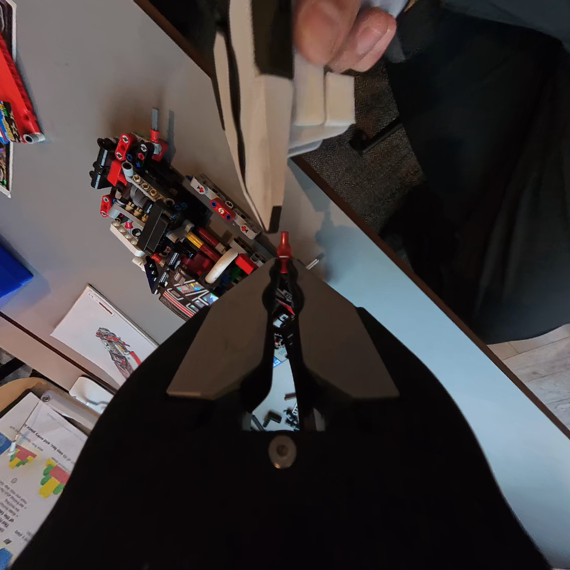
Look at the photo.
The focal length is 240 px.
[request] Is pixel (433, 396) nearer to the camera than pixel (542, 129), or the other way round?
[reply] Pixel (433, 396)
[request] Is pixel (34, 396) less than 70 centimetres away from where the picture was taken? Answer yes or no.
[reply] Yes
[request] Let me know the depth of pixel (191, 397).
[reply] 6.4 centimetres
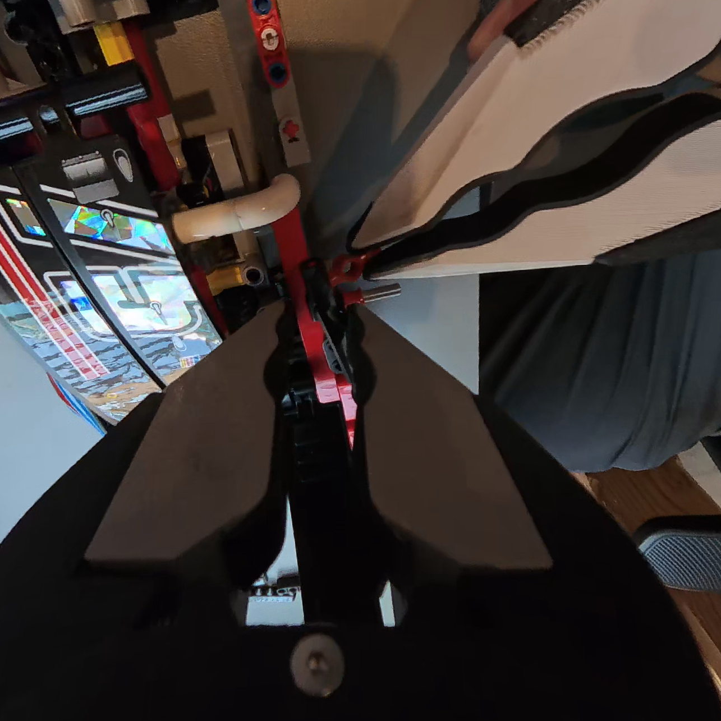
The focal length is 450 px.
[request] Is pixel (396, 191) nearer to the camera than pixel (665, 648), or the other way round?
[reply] Pixel (665, 648)
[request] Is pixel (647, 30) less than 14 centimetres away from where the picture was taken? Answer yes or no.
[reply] Yes
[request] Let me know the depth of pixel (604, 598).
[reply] 6.4 centimetres
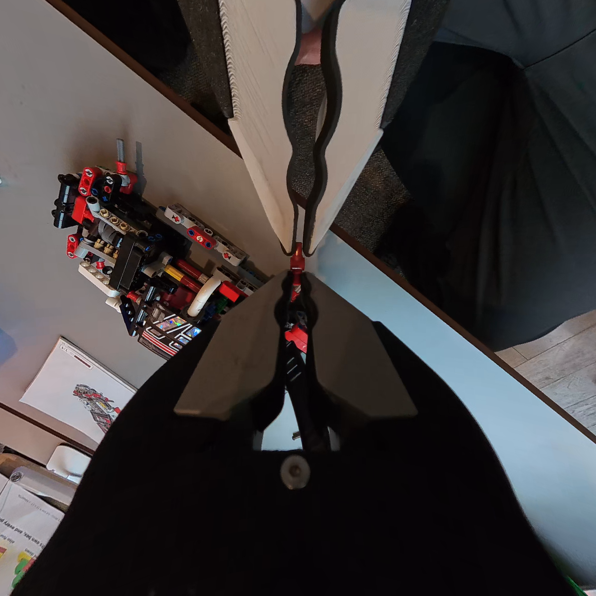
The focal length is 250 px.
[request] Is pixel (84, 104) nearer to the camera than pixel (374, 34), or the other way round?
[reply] Pixel (374, 34)
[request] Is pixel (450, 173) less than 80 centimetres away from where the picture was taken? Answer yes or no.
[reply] Yes
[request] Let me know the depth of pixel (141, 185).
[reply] 21.0 centimetres
